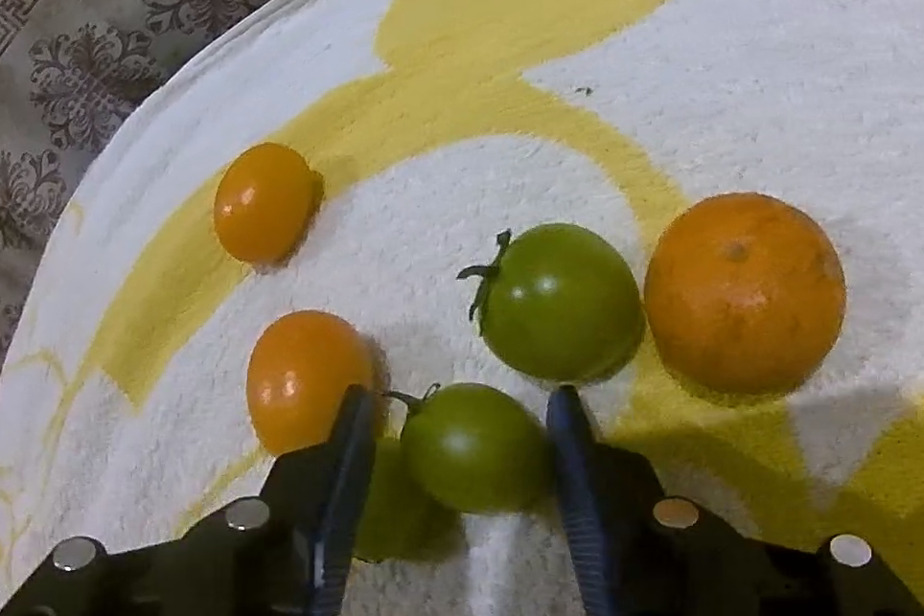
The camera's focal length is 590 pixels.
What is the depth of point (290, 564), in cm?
7.1
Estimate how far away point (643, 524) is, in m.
0.075
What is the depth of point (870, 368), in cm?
9.5
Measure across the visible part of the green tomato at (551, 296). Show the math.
Real span ≈ 3.3 cm
Endpoints: (539, 226), (566, 381)
Span in pixels = √((566 − 539)² + (381 − 226)²) = 157 px
